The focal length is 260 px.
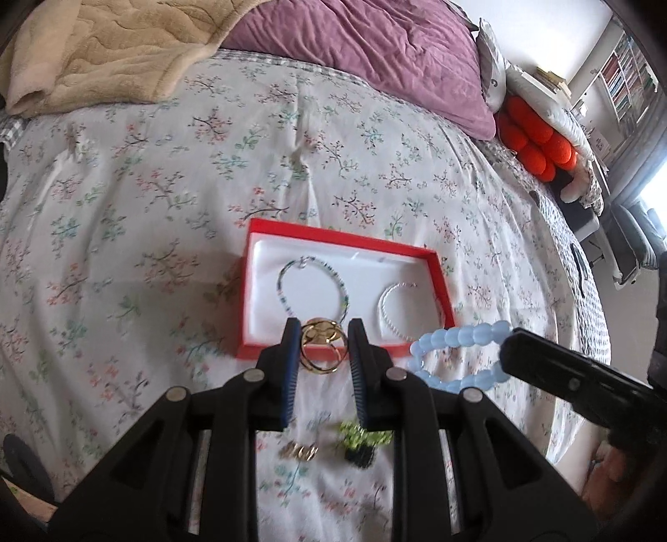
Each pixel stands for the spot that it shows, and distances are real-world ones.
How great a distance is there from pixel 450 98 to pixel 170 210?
70.8 cm

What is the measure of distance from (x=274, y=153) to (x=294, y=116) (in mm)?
65

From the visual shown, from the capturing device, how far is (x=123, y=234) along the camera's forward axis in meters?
0.186

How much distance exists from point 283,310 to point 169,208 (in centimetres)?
15.3

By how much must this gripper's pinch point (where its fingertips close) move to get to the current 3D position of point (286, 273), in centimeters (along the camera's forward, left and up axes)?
(5.8, 2.7, 2.7)

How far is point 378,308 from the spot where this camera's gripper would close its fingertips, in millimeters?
92

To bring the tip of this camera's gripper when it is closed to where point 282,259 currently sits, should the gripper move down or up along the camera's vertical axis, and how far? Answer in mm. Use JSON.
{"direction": "up", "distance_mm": 37}

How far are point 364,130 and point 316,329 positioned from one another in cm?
32.3

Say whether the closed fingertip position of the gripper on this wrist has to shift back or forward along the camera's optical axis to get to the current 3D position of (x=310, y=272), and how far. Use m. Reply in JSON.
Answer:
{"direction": "forward", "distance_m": 0.068}

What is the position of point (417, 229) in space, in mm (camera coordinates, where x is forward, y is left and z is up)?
(324, -127, 45)

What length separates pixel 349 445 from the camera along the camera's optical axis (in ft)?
0.574

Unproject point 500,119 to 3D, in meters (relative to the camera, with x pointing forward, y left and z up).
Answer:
(0.691, -0.678, 0.547)

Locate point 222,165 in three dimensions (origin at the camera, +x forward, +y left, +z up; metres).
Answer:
(0.257, 0.112, 0.109)

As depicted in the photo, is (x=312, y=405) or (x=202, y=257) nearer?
(x=312, y=405)

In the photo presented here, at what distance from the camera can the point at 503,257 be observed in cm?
38.2

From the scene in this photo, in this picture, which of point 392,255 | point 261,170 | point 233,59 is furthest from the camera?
point 233,59

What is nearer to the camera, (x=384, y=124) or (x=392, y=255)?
(x=392, y=255)

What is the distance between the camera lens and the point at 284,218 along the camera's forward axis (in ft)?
0.842

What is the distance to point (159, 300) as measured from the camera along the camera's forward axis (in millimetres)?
174

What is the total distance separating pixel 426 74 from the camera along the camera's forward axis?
0.489 m

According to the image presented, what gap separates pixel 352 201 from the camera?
300mm

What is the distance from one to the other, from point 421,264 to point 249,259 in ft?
0.537

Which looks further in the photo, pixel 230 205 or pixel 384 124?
pixel 384 124

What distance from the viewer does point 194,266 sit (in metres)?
0.198

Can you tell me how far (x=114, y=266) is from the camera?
0.564 feet

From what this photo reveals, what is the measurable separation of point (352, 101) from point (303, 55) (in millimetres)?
203

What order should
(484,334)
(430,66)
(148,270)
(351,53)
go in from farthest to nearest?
(430,66) > (351,53) > (148,270) > (484,334)
